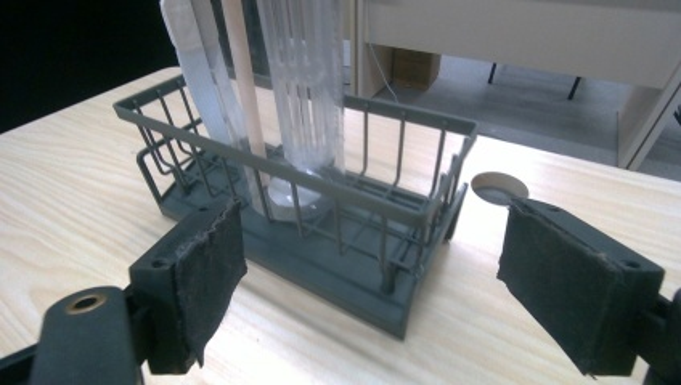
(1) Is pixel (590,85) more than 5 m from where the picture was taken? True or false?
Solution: False
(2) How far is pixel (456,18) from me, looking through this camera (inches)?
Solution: Approx. 55.9 in
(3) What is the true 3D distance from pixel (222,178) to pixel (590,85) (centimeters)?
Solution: Approx. 233.8 cm
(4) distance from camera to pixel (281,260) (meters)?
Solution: Approx. 0.247 m
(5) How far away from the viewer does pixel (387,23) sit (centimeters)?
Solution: Approx. 157.8 cm
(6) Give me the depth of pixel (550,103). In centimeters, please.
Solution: Approx. 183.4 cm
